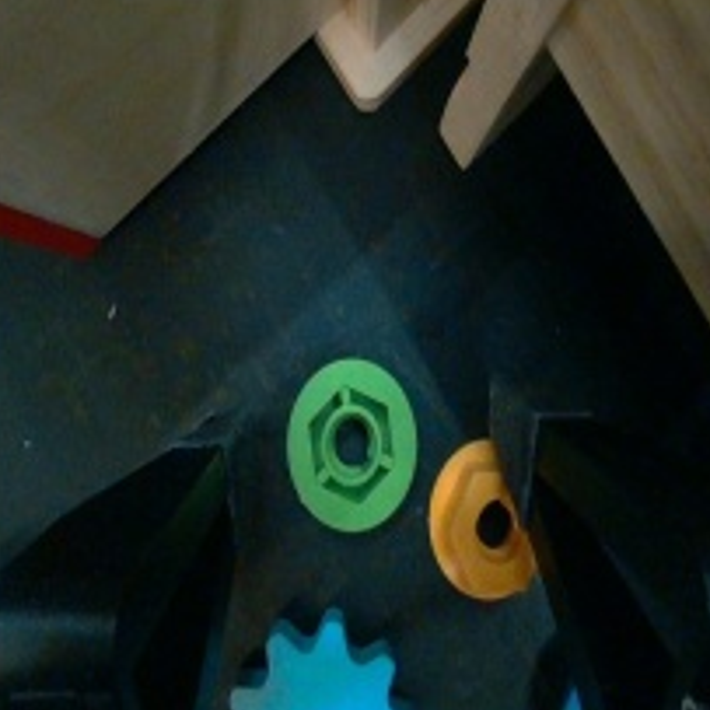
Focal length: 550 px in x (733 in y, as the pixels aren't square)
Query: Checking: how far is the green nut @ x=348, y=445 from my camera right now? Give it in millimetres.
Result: 150
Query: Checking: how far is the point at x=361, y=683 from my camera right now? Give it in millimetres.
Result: 142
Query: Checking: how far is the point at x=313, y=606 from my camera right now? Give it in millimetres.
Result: 152
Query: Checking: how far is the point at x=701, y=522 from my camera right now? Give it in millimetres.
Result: 78
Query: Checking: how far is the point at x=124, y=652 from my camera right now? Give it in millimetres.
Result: 72
